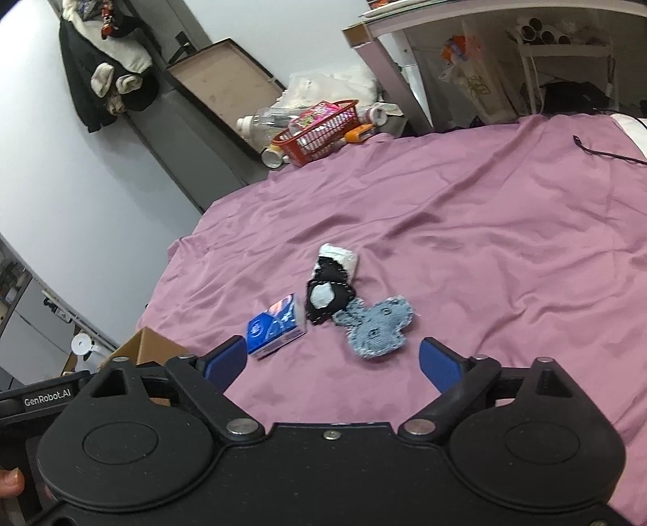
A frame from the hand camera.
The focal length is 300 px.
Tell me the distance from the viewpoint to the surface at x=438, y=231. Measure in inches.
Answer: approximately 12.2 in
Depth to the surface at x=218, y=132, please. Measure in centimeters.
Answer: approximately 76.0 cm
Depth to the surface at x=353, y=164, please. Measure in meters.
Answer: approximately 0.507 m
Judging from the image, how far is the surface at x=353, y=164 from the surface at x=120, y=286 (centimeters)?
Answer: approximately 136.7 cm
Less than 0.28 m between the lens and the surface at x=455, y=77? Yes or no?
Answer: no
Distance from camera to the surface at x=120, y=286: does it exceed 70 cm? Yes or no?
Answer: yes
